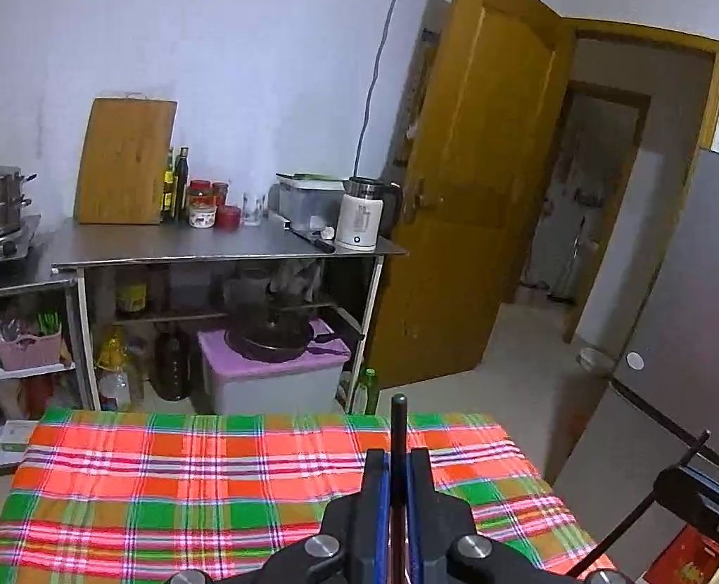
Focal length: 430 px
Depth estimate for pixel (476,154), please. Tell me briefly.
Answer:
About 1.72 m.
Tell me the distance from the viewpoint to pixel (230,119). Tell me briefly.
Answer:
1.49 m.
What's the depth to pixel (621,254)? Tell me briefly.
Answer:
2.68 m, roughly.
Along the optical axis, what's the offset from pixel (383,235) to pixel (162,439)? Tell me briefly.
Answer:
Looks like -1.07 m.
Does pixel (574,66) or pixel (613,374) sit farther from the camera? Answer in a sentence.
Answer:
My answer is pixel (574,66).
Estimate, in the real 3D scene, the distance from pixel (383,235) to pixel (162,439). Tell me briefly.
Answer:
Best guess: 1.20 m.
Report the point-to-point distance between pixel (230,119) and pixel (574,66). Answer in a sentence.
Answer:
My estimate is 2.82 m.
